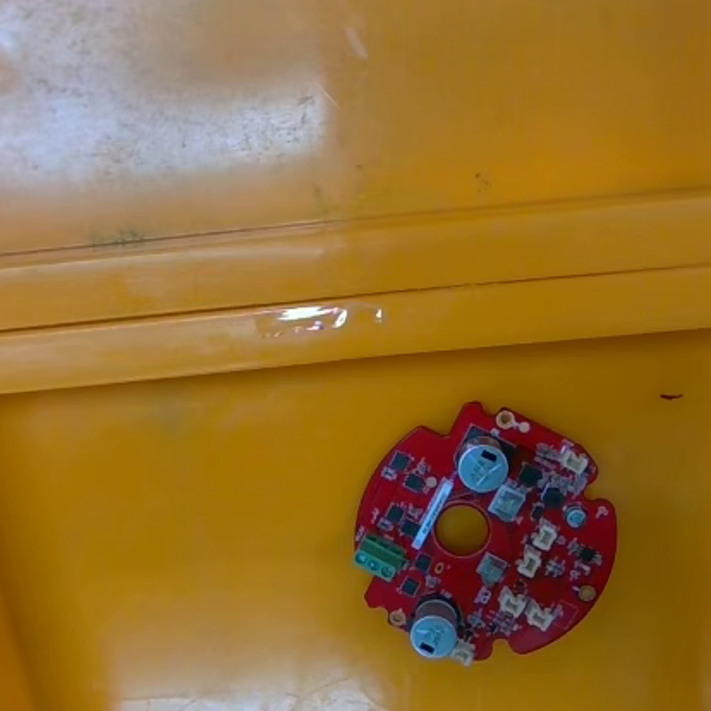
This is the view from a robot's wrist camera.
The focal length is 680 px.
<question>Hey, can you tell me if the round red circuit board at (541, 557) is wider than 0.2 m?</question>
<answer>No</answer>
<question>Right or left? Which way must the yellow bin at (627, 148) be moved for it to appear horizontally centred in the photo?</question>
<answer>Left</answer>
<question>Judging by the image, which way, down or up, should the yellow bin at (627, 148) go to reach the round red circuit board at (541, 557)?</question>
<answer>Down</answer>
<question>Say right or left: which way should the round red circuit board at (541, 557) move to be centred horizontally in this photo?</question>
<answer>Left</answer>
